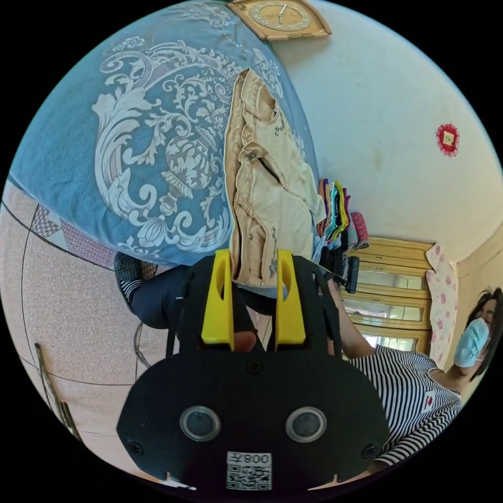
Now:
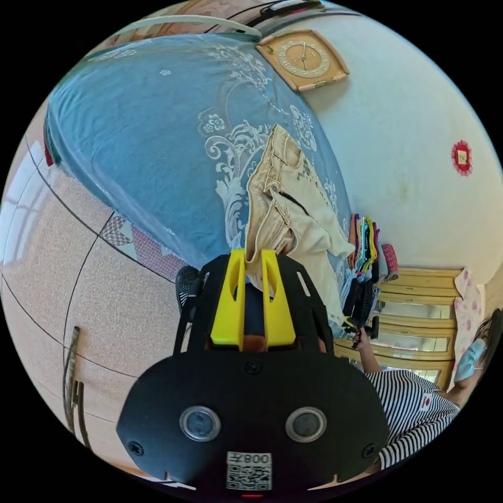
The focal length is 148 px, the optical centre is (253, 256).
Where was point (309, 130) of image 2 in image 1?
[275, 76]
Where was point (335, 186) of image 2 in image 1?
[303, 143]
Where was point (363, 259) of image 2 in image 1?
[334, 226]
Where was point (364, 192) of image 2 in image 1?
[336, 154]
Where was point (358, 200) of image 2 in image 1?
[326, 164]
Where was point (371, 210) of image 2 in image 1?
[340, 175]
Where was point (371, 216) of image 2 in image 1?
[340, 181]
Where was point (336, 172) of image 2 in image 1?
[305, 128]
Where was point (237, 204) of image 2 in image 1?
[131, 123]
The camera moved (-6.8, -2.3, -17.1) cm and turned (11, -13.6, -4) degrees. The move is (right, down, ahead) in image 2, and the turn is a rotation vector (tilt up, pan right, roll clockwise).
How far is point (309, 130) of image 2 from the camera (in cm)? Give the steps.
Same point in image 1: (275, 76)
Lens distortion: too large to triangulate
Estimated depth ≈ 63.5 cm
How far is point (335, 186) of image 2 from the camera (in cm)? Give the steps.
Same point in image 1: (303, 143)
Lens distortion: too large to triangulate
Estimated depth ≈ 90.9 cm
